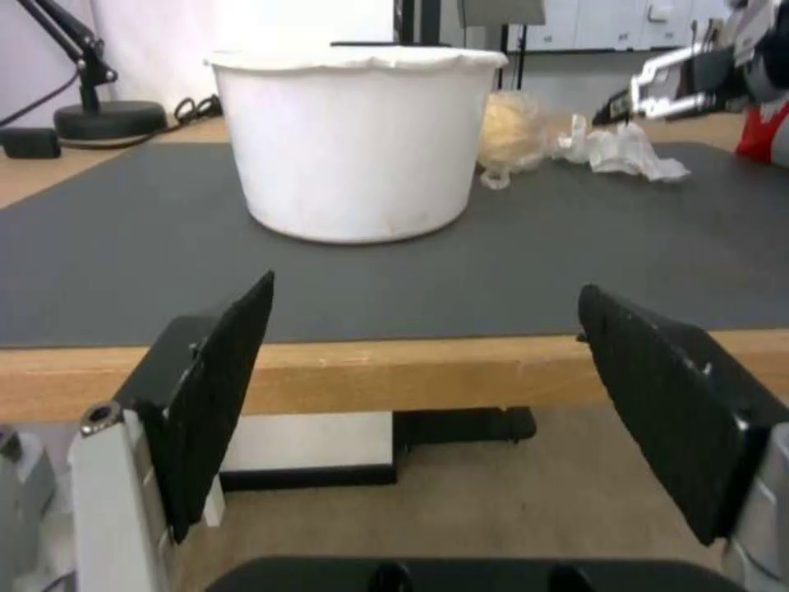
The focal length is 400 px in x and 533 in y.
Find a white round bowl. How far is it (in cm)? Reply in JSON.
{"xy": [355, 139], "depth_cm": 24.8}
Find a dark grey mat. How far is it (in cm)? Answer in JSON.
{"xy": [122, 262], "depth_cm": 26.6}
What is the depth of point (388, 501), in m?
1.089
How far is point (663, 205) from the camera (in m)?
0.363
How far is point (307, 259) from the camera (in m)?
0.273
